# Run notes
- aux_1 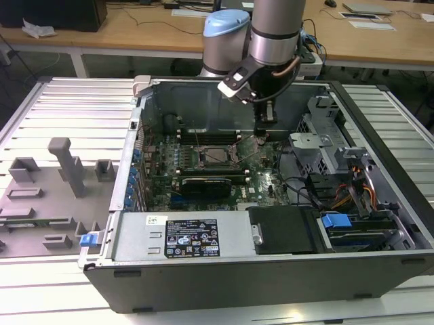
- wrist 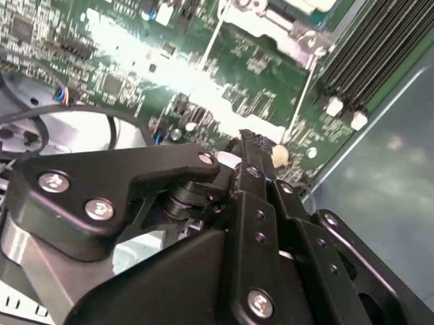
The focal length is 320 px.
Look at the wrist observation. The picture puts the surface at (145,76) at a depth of 8.1 inches.
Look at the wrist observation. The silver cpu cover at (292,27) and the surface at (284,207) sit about 4.7 inches from each other.
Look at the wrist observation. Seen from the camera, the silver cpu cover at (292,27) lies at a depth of 7.1 inches.
